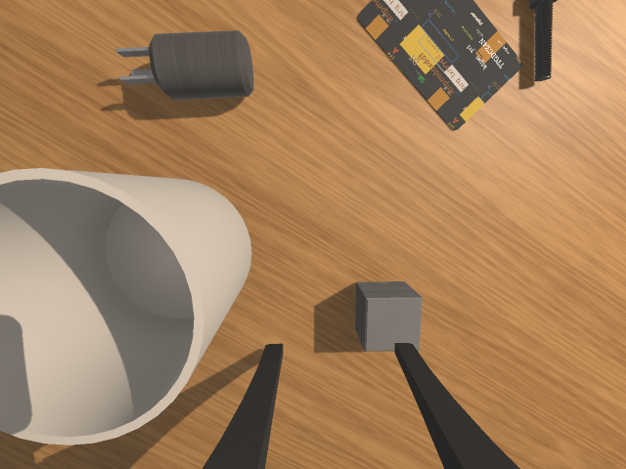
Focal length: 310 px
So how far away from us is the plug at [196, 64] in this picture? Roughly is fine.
15 centimetres
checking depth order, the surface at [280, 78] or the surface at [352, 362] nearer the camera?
the surface at [280, 78]
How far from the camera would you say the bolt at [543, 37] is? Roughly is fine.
17 centimetres
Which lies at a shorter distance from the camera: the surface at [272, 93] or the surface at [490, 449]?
the surface at [490, 449]
